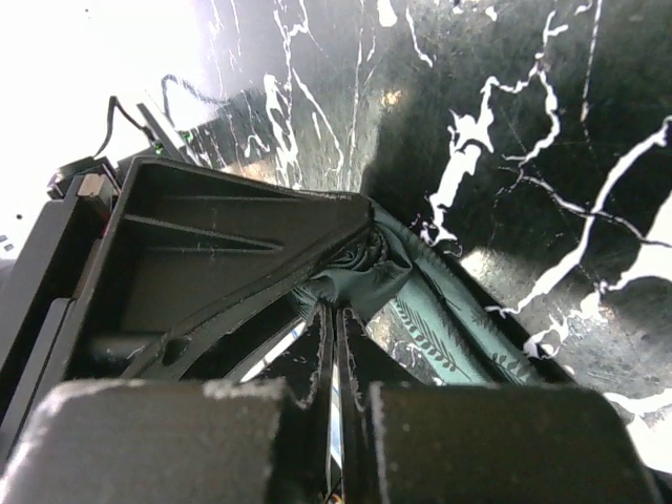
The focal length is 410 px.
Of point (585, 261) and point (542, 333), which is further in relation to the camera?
point (542, 333)

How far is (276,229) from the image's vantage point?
0.14 m

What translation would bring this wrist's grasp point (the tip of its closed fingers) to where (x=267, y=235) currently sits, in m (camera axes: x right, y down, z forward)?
(-0.022, -0.026, -0.015)

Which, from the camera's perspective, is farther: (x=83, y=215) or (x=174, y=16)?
(x=174, y=16)

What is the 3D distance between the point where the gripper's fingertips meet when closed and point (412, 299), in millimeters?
28

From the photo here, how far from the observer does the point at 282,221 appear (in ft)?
0.45

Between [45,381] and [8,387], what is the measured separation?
0.01 metres

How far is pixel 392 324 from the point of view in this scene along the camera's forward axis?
200 mm

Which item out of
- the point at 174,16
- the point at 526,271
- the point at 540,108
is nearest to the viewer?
the point at 540,108

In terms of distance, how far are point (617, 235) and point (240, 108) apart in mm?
199

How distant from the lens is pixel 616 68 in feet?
0.21

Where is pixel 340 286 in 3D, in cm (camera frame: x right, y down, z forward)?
(0.0, 1.0, 14.3)

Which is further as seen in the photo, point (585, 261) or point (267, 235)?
point (267, 235)

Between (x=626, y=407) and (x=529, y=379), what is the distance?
0.082ft

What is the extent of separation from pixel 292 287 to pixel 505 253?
66 millimetres

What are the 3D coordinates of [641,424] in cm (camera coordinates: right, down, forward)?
(7.2, 4.0, 9.8)

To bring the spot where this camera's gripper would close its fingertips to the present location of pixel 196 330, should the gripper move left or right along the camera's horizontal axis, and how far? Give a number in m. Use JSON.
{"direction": "left", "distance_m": 0.037}

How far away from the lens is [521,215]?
0.315 feet

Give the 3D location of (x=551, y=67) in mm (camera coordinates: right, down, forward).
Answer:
(38, -34, 73)

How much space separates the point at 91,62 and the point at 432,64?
731mm

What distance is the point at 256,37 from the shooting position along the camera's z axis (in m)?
0.17

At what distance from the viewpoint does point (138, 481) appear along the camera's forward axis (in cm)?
3.0

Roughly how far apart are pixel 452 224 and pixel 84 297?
102 mm

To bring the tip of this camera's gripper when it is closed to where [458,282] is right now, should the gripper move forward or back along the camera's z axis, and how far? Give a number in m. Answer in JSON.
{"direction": "back", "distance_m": 0.018}

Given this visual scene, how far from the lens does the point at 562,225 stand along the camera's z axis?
0.09 meters

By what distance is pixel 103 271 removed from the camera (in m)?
0.11

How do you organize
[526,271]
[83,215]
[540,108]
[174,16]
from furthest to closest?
[174,16] > [83,215] > [526,271] > [540,108]
